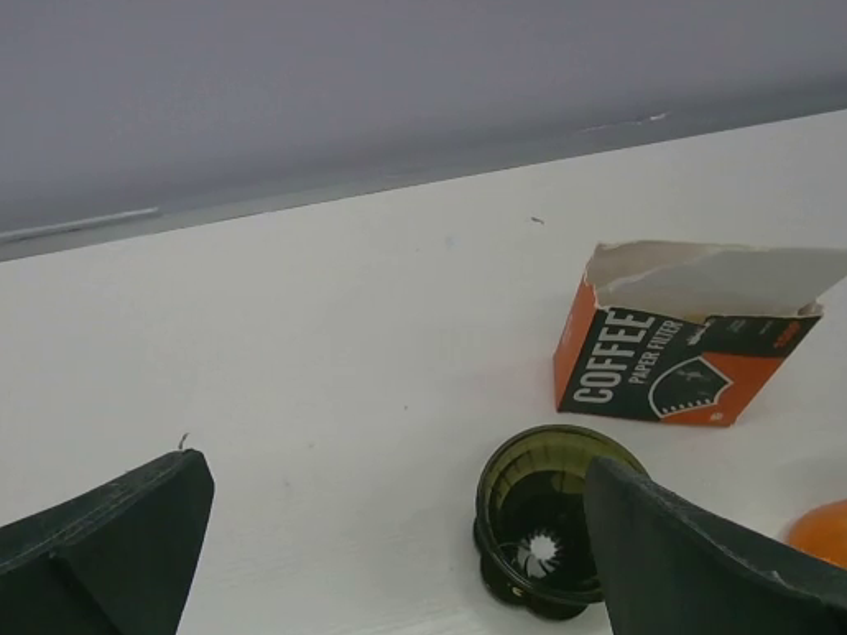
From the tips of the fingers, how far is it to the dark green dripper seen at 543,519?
It measures 0.307 m.
